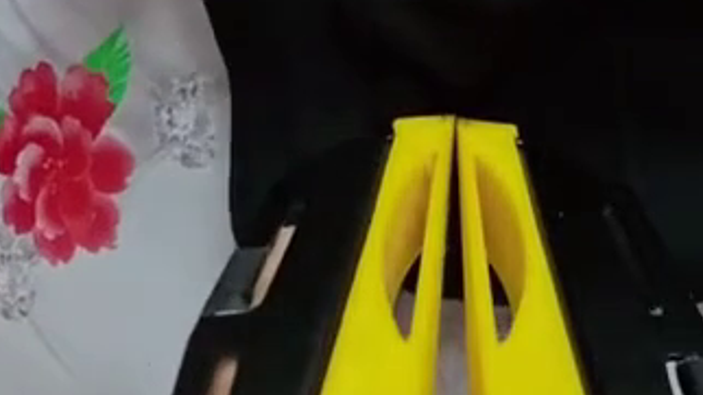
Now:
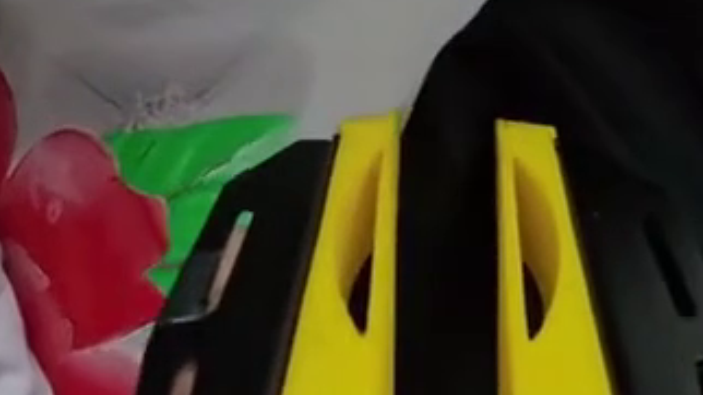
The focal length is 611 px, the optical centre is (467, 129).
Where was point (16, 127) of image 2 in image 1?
out of view
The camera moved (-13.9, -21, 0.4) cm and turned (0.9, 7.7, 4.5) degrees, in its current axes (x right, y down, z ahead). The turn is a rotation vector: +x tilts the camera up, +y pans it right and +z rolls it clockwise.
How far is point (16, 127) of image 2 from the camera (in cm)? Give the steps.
In image 1: out of view, so can't triangulate
Depth ≈ 19.0 cm
